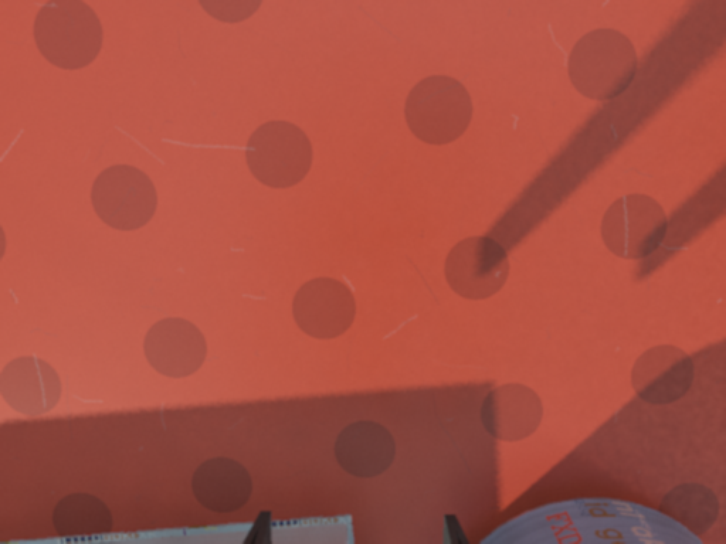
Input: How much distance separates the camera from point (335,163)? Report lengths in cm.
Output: 15.9 cm
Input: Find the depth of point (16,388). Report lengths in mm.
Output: 170 mm
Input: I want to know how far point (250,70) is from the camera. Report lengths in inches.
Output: 6.1 in
